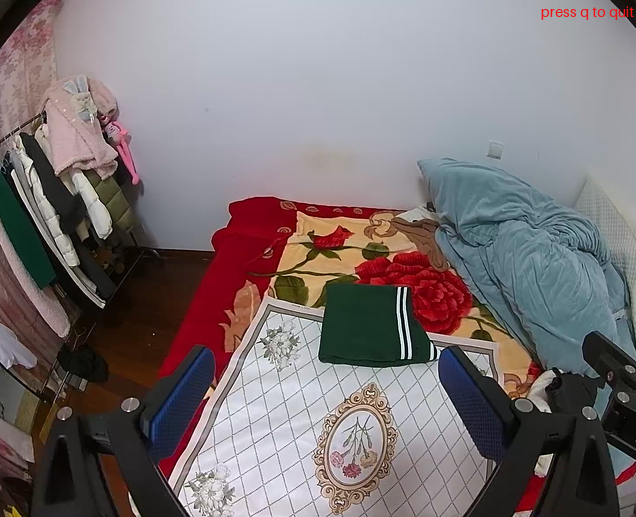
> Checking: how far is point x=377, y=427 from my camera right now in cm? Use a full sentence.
In camera coordinates, point x=377, y=427 has a depth of 67 cm.
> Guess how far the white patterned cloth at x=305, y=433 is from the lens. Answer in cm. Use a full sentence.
The z-distance from the camera to the white patterned cloth at x=305, y=433 is 65 cm.
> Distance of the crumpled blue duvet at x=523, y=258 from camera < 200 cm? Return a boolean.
true
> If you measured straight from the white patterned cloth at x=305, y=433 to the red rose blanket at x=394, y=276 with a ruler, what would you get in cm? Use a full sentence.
The vector from the white patterned cloth at x=305, y=433 to the red rose blanket at x=394, y=276 has a length of 72 cm.
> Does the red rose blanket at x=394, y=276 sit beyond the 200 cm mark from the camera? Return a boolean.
false
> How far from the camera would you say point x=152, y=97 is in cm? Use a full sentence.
Point x=152, y=97 sits 107 cm from the camera.
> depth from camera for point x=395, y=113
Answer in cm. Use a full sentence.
In camera coordinates, point x=395, y=113 has a depth of 109 cm.
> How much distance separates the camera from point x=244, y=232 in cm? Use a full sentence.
Along the camera's viewing axis, point x=244, y=232 is 130 cm out.
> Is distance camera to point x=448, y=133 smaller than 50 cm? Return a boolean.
false
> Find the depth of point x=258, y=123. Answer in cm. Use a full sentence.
Measured from the camera, point x=258, y=123 is 119 cm away.
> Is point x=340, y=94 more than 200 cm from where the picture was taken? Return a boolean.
false
